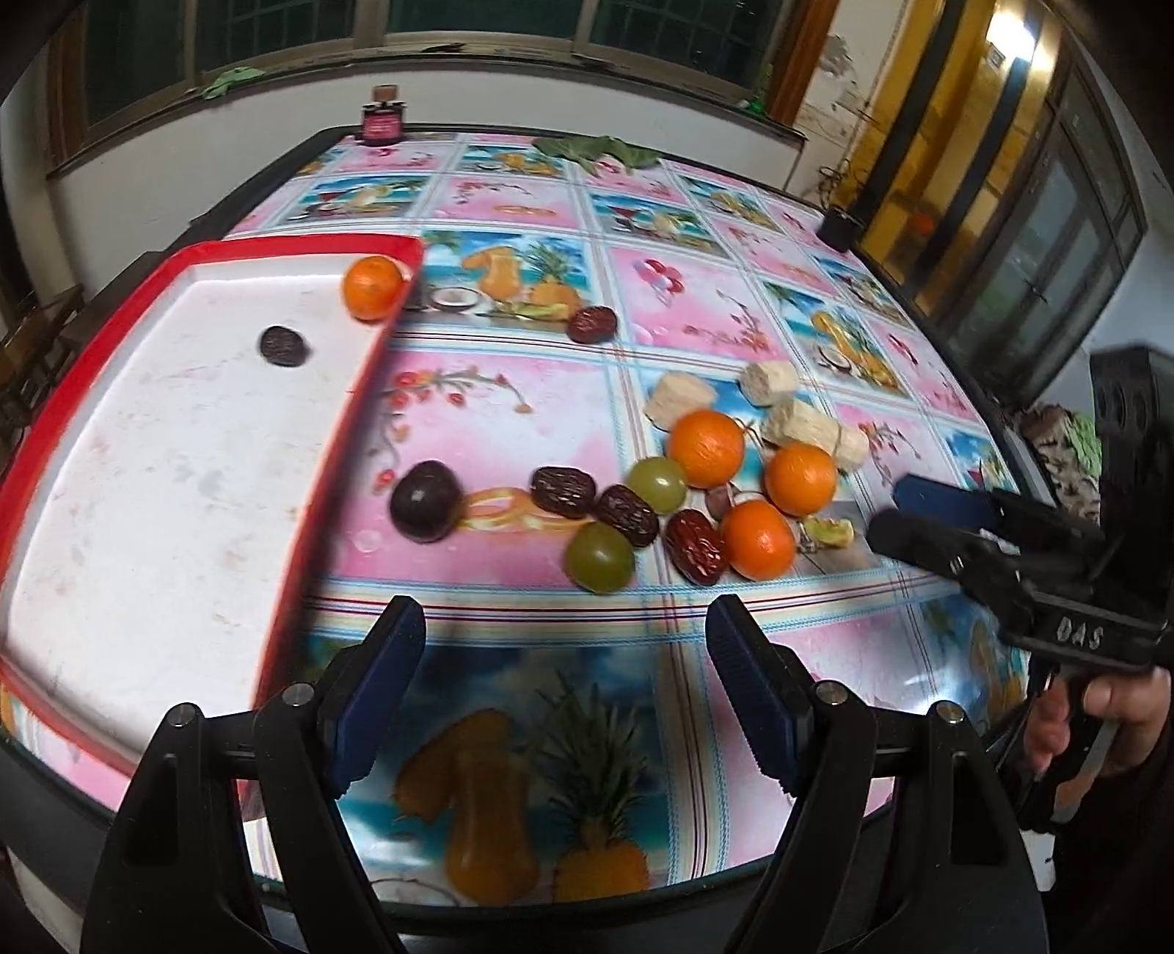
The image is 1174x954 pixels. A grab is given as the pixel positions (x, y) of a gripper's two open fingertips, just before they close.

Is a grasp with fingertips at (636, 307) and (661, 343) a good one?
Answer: No

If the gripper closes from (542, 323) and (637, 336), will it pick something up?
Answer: Yes

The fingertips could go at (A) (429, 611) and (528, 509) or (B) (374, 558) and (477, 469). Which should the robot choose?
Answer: B

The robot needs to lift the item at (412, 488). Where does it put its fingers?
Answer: [[391, 476], [468, 549]]

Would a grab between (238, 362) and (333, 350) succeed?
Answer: Yes

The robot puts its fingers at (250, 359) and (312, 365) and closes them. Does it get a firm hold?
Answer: Yes

